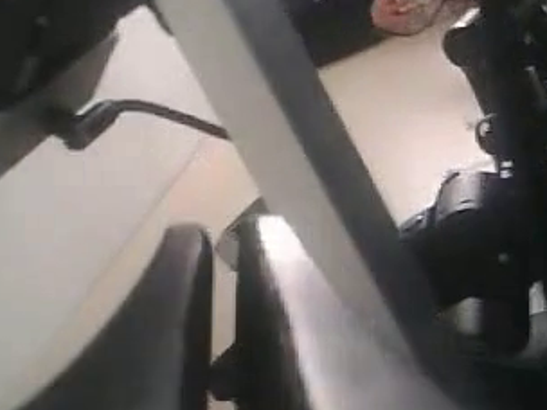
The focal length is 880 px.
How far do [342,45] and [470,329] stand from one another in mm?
1617

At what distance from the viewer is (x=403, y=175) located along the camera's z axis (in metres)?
1.290

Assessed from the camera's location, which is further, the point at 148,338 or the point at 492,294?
the point at 492,294

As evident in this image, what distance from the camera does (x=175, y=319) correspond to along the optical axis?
8.9 cm

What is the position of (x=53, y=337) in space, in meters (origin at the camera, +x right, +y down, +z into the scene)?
(-0.333, 0.198, 1.363)

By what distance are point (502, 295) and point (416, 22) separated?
157.0 cm

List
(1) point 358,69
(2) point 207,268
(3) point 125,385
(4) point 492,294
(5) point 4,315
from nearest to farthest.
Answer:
1. (3) point 125,385
2. (2) point 207,268
3. (4) point 492,294
4. (5) point 4,315
5. (1) point 358,69

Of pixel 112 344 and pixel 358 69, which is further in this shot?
pixel 358 69

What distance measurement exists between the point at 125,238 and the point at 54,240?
0.659ft

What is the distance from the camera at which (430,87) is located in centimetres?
160.4

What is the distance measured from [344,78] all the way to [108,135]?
1.887 feet

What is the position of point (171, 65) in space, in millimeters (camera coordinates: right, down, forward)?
(-231, -315, 1984)

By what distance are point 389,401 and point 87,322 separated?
132.5cm

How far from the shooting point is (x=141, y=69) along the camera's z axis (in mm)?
1850

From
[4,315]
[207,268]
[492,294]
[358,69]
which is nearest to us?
[207,268]

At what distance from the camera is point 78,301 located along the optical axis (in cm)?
144.0

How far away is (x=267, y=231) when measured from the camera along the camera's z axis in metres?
0.111

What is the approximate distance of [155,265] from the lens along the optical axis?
10.2cm

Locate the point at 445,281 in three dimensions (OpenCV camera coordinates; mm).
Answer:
(98, 43, 524)

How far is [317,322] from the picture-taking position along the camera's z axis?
8.9 centimetres

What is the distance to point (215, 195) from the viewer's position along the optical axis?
5.403 feet

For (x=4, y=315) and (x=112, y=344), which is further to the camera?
(x=4, y=315)

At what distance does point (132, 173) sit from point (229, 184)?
0.196m
